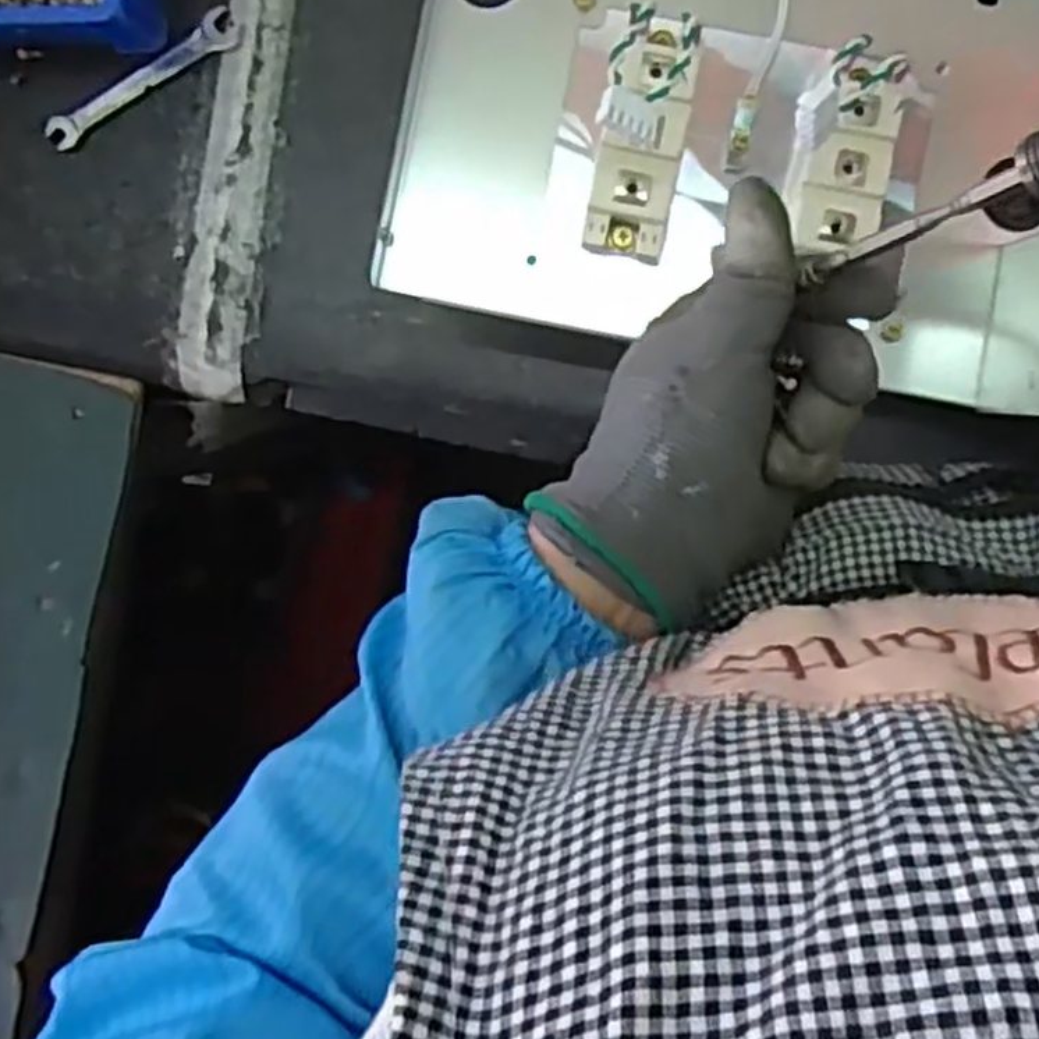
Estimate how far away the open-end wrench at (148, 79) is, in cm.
55.5
